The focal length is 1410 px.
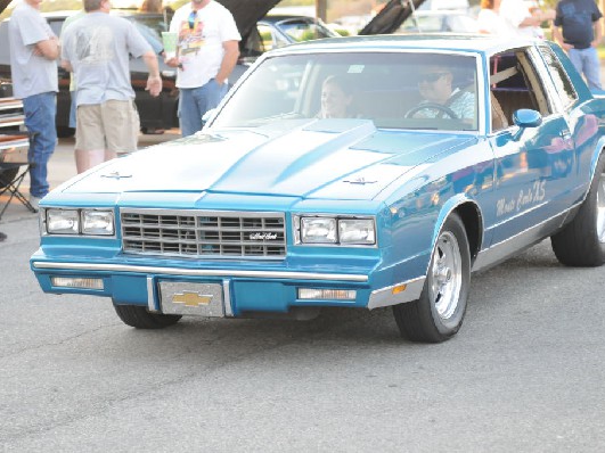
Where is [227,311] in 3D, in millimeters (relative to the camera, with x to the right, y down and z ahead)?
(-331, 373, 6192)

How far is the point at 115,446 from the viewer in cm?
513

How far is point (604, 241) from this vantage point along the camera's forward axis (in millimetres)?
8887

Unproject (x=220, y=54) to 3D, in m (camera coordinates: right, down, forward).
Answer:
(-0.72, -1.51, 12.32)

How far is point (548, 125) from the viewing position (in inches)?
315

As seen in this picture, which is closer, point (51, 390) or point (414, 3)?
point (51, 390)

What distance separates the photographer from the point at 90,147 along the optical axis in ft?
38.5

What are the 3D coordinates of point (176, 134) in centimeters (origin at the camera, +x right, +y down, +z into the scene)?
(-171, -124, 1902)

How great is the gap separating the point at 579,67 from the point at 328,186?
12008 mm

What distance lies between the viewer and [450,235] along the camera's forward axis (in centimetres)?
675

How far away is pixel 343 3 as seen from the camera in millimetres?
78558

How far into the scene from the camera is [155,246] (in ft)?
21.0

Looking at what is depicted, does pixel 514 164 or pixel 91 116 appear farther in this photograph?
pixel 91 116

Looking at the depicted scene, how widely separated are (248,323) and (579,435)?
2.45 m

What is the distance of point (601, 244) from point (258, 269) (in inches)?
130

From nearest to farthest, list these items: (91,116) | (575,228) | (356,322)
(356,322) < (575,228) < (91,116)

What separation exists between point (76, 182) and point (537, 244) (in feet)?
10.5

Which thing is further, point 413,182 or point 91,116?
point 91,116

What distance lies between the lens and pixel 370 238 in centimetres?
607

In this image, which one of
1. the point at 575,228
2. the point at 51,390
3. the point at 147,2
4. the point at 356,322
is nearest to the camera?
the point at 51,390

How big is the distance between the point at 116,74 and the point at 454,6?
2765 centimetres

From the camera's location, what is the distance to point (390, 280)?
20.1 feet

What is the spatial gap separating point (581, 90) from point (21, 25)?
480cm
